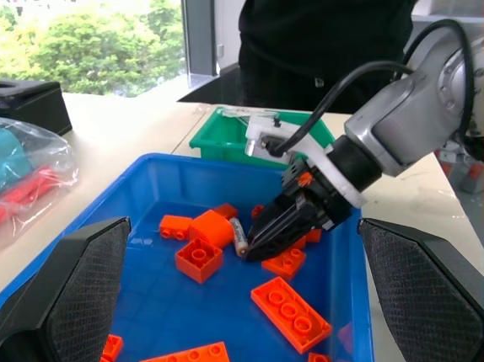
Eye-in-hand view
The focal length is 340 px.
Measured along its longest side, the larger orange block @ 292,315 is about fifty-nine millimetres.
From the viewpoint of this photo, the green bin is three hundred sixty-eight millimetres away.
